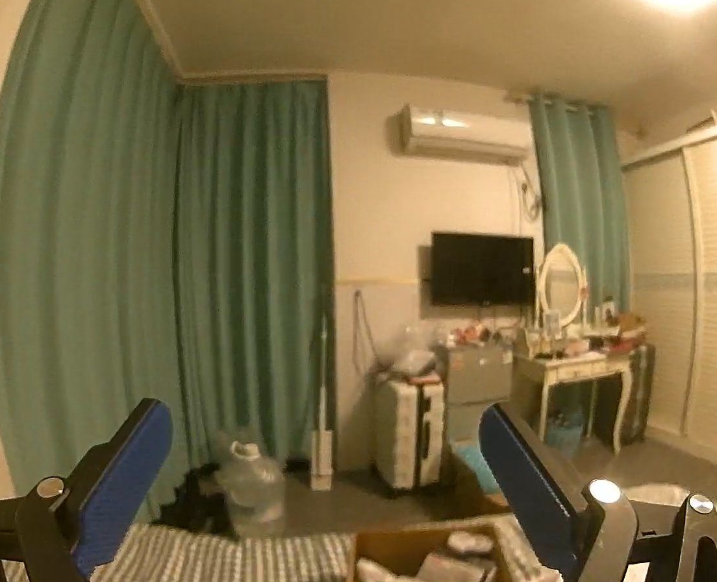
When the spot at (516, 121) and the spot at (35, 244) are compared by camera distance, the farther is the spot at (516, 121).
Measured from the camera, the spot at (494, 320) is 8 ft away.
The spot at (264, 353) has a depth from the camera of 7 ft.
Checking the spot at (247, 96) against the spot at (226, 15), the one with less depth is the spot at (226, 15).
